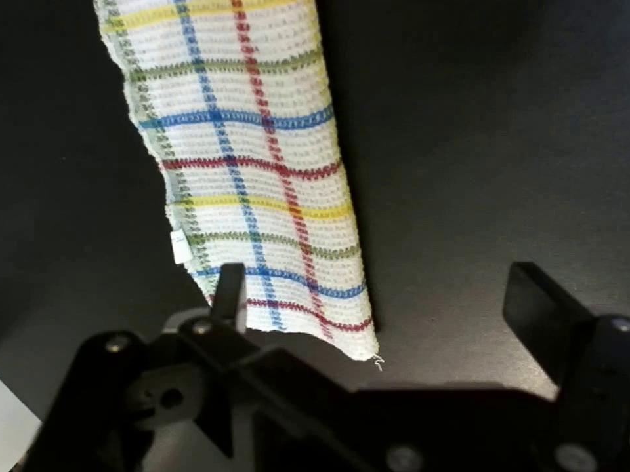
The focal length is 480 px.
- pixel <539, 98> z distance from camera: 219 millimeters
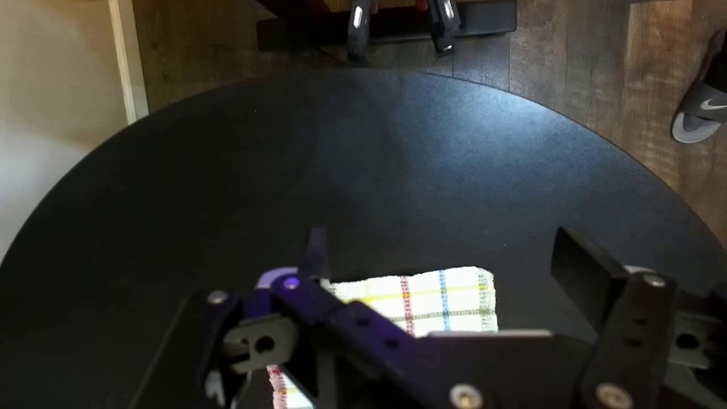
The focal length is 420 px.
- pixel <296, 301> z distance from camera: 107 millimeters
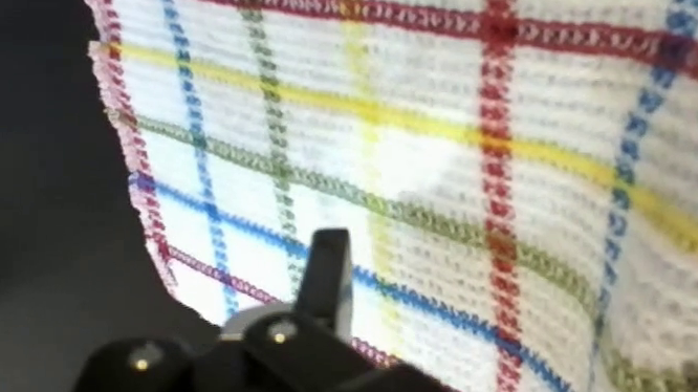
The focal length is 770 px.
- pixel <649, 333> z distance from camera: 149 millimeters
